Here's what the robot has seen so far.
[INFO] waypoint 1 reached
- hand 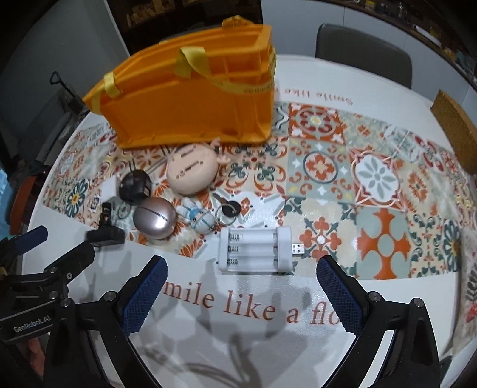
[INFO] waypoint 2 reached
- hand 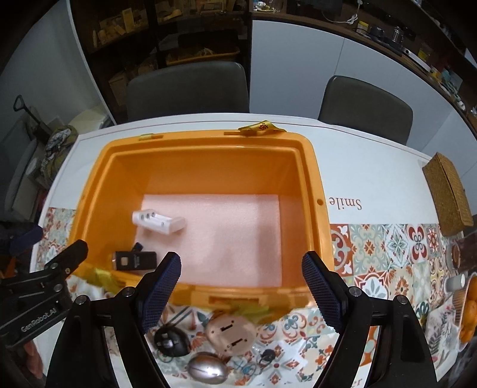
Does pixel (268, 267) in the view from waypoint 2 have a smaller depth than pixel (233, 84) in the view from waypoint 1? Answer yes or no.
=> no
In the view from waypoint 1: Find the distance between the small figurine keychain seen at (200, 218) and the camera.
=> about 19.0 cm
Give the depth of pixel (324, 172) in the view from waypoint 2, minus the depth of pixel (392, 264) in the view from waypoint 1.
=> 20.3 cm
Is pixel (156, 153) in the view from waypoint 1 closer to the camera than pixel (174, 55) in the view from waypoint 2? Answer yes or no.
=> yes
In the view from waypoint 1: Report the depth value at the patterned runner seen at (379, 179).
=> about 20.9 cm
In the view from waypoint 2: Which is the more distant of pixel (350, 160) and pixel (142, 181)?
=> pixel (350, 160)
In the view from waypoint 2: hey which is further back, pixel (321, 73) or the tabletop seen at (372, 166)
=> pixel (321, 73)
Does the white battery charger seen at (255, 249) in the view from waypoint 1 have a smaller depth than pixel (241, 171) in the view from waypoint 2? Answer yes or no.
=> yes
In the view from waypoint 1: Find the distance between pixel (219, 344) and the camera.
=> about 15.5 cm
